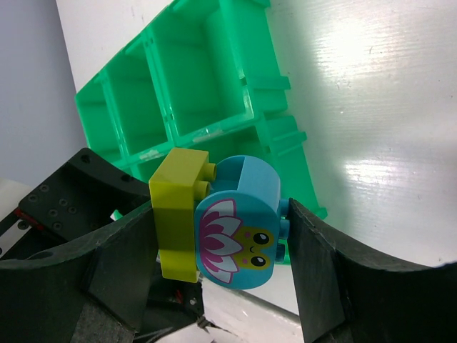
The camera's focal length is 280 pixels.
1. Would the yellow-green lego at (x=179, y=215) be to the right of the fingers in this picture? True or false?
False
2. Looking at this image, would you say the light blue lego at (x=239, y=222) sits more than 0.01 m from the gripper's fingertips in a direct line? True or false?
True
